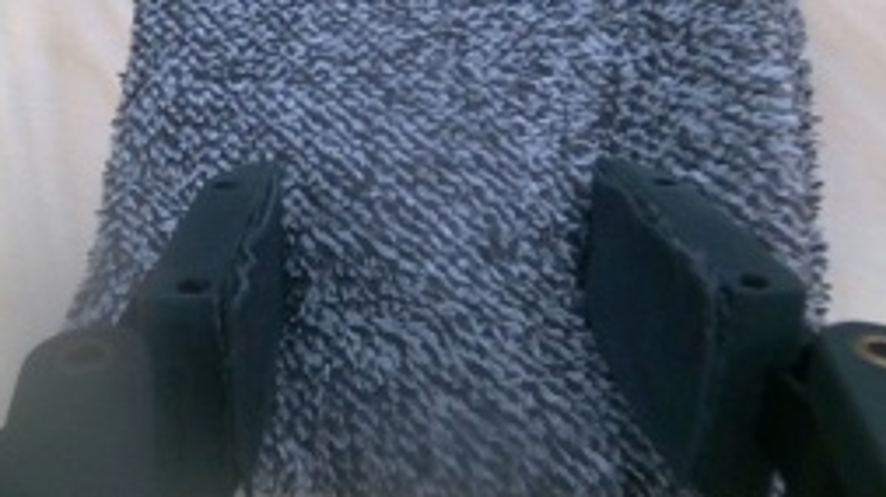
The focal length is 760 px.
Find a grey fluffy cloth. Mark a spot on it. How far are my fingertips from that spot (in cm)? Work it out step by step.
Where the fingertips would meet: at (430, 221), depth ≈ 11.2 cm
Grey fluffy cloth: at (467, 1), depth ≈ 12.3 cm
Forward = object depth − fingertip depth = 12.3 − 11.2 = 1.1 cm
Right of the fingertips ≈ 0.7 cm
Down from the fingertips ≈ -3.5 cm
Total distance = √(forward² + right² + down²) = √(1.1² + 0.7² + (-3.5)²) = 3.7 cm
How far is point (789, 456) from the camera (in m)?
0.067
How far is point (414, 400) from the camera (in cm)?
9.2
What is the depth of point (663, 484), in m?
0.085
